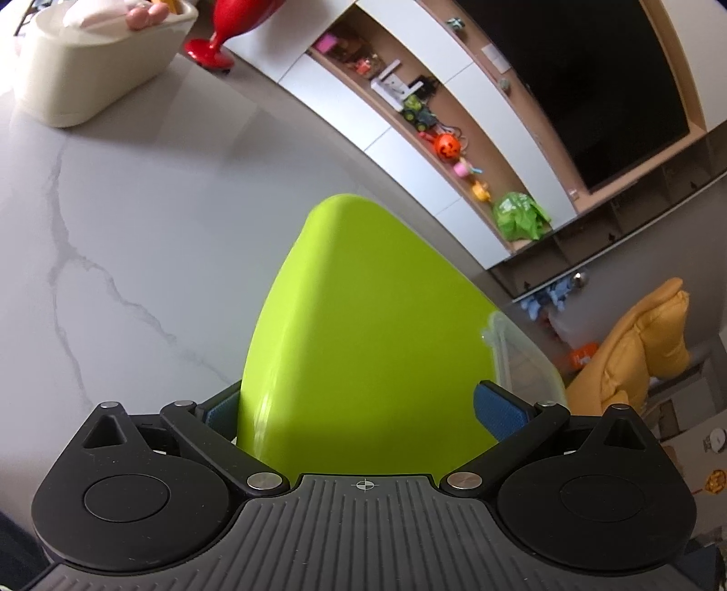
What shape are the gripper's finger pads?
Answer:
They are roughly round, with a circular outline in the middle.
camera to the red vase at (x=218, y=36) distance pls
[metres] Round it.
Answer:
It's roughly 0.9 m from the lens.
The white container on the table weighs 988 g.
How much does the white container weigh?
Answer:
The white container weighs 988 g.
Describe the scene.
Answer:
A black gripper is close to a glossy lime-green object on a pale, veined tabletop. Behind it are a white container, something red and shiny, and a cabinet with toys on its open shelf under a large dark screen. Something mustard-yellow sits to the right.
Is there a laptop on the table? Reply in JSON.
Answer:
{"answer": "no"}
